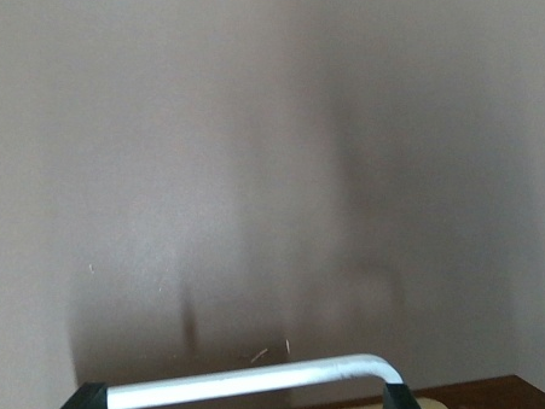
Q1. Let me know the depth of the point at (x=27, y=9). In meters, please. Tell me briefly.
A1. Measured from the camera, the point at (x=27, y=9) is 0.365 m away.

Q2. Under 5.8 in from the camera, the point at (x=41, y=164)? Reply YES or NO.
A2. NO

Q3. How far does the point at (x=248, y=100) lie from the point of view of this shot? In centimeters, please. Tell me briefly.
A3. The point at (x=248, y=100) is at a depth of 37.1 cm.

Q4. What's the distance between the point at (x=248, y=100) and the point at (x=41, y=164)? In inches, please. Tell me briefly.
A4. The point at (x=248, y=100) and the point at (x=41, y=164) are 6.7 in apart.

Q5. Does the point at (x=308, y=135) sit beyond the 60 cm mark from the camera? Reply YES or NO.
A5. NO

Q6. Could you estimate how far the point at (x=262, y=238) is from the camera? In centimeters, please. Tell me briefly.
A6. In this image, the depth of the point at (x=262, y=238) is roughly 37.2 cm.

